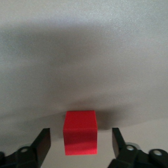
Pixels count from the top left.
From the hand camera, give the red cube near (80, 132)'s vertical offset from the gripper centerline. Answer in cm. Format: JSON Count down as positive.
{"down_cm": -1.2}
